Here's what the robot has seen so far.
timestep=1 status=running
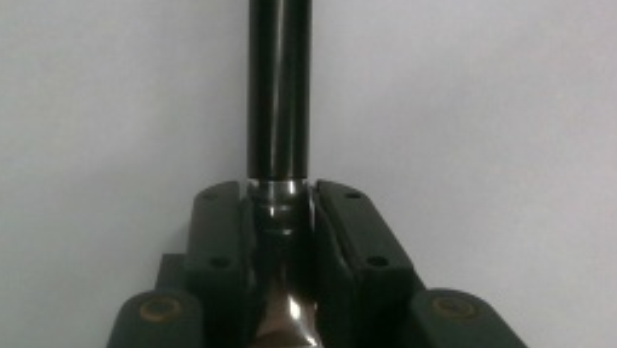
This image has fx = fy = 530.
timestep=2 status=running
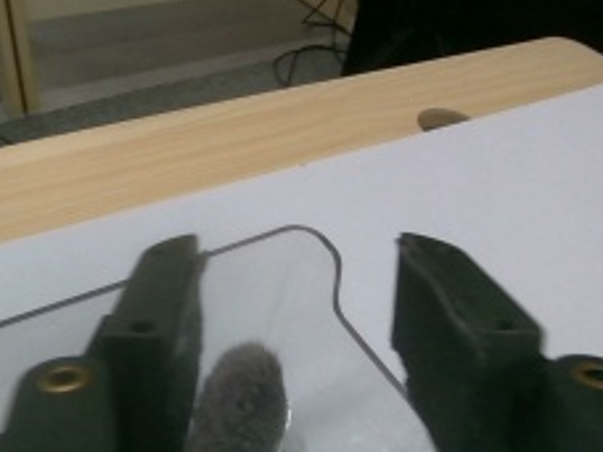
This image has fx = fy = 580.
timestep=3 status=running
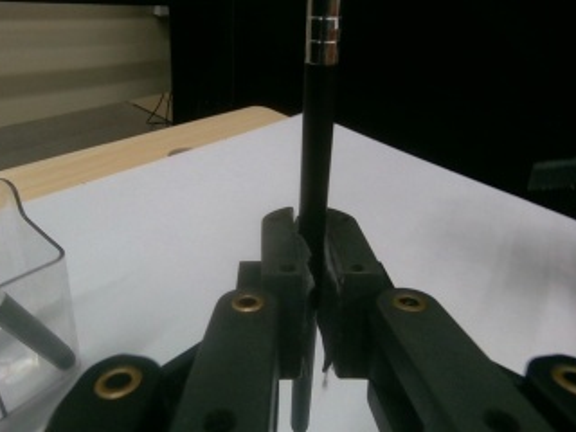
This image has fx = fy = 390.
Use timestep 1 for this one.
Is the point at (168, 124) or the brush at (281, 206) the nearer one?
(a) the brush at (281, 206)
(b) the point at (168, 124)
a
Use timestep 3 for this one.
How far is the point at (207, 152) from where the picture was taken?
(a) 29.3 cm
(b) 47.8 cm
b
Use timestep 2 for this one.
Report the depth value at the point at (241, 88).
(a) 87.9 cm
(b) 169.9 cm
b
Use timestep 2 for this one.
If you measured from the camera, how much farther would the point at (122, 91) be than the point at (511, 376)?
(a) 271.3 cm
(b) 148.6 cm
b
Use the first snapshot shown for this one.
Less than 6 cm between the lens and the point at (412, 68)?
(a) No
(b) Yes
a
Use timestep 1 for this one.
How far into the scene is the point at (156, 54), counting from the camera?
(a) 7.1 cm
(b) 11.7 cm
b
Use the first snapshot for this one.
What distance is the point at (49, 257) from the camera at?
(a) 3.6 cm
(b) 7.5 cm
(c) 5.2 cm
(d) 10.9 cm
d
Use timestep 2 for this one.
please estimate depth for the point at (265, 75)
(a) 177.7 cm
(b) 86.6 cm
a
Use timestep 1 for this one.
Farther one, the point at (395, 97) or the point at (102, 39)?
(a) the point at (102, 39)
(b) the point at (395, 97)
b
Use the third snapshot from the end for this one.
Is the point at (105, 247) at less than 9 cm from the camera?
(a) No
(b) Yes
a
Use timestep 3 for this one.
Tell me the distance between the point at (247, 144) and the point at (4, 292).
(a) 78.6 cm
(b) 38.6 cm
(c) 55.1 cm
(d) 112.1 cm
b
